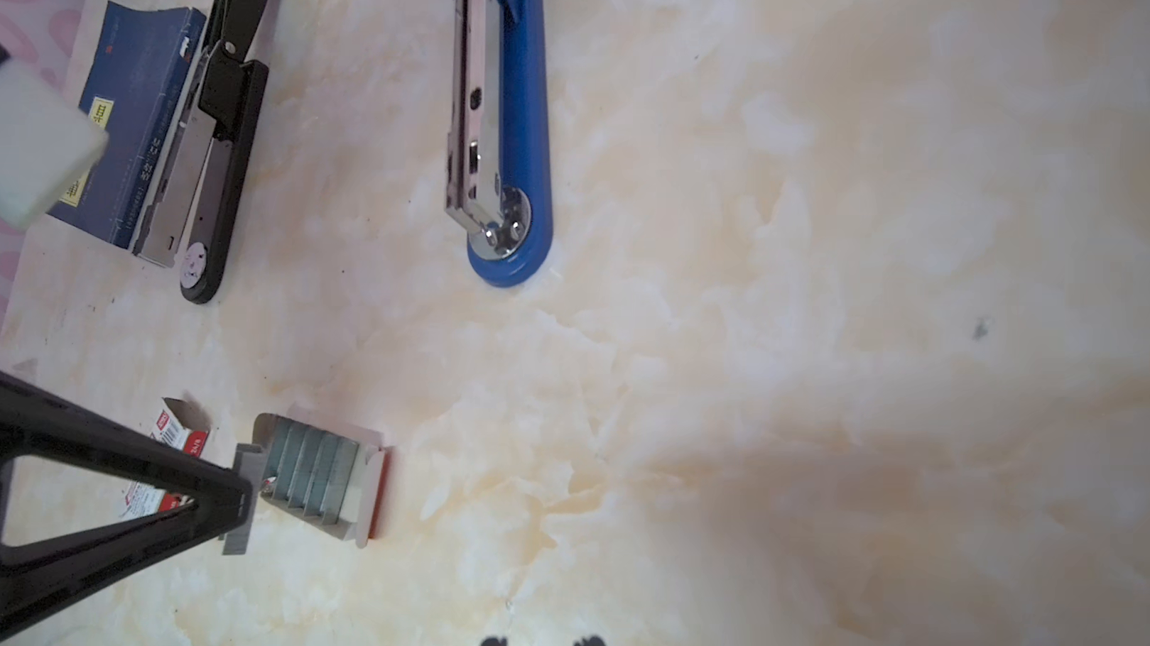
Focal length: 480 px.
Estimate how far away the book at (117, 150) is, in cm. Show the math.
Real span ≈ 18.5 cm
Opposite edges: (94, 235), (157, 11)
Apparent span = √((157 - 94)² + (235 - 11)²) = 233 px
Depth = focal length × real span / apparent span = 480 × 18.5 / 233 = 38.1 cm
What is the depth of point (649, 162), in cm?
17.1
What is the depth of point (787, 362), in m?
0.14
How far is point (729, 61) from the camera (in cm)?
16.2
